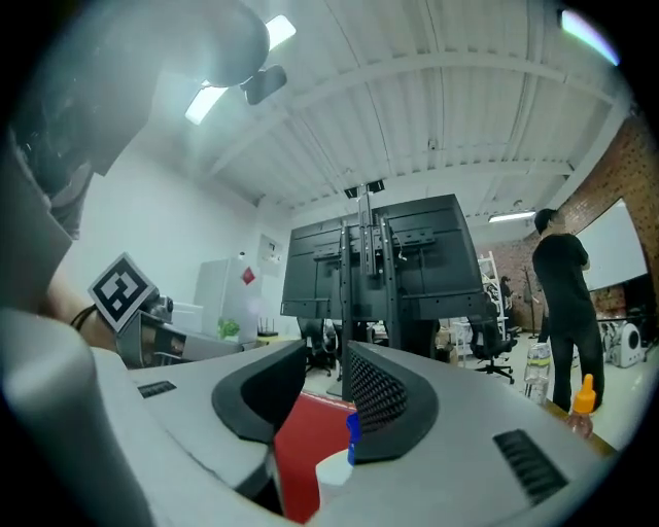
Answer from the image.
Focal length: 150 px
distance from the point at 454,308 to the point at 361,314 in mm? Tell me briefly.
They're about 445 mm apart.
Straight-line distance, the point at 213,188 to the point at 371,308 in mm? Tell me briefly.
I get 2541 mm.
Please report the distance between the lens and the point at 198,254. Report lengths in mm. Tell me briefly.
Roughly 1600 mm.
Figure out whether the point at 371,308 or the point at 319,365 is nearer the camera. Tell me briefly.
The nearer one is the point at 371,308.
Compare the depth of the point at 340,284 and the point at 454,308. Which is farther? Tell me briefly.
The point at 340,284 is deeper.
